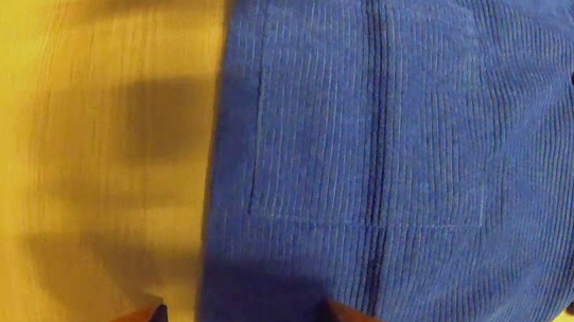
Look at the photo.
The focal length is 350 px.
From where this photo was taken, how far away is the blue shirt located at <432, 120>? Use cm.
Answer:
The blue shirt located at <432, 120> sits 15.1 centimeters from the camera.
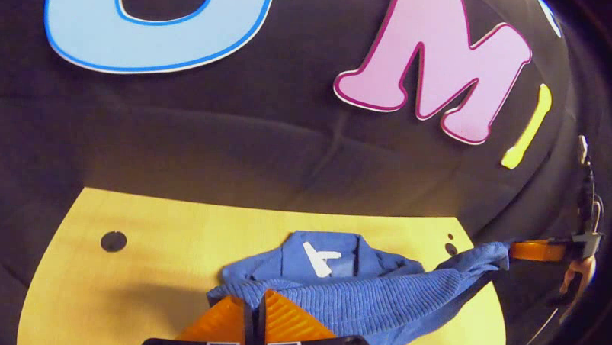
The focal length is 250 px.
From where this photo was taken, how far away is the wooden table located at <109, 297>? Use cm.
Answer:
The wooden table located at <109, 297> sits 25.2 centimeters from the camera.
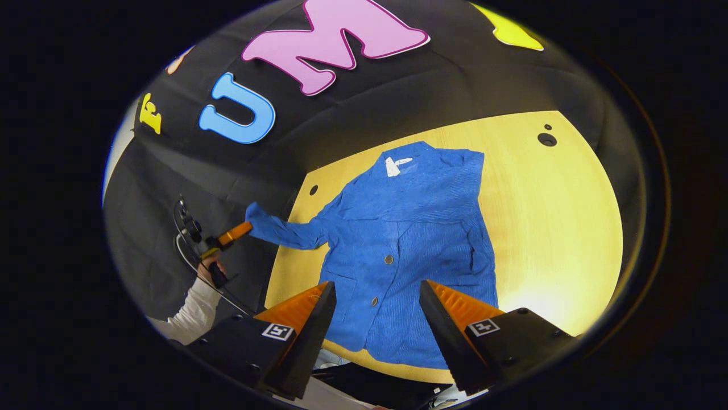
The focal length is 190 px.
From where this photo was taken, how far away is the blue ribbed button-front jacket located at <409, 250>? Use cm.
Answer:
The blue ribbed button-front jacket located at <409, 250> sits 36.3 centimeters from the camera.
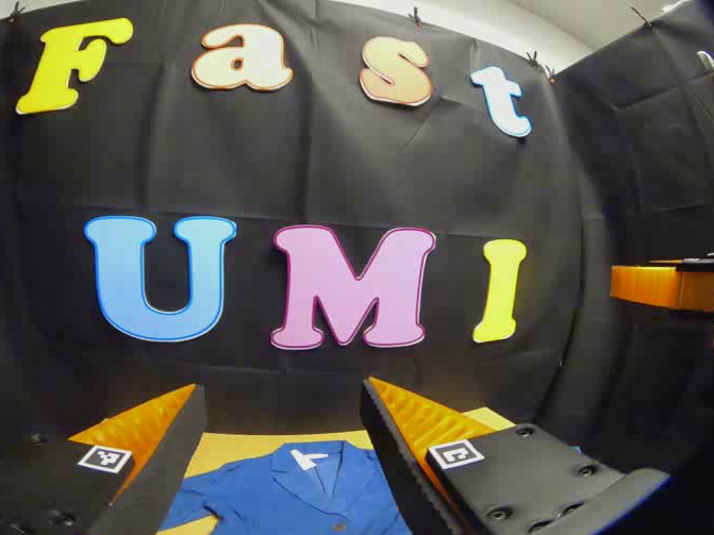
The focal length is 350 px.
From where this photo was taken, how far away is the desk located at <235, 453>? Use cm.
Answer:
The desk located at <235, 453> sits 70.9 centimeters from the camera.
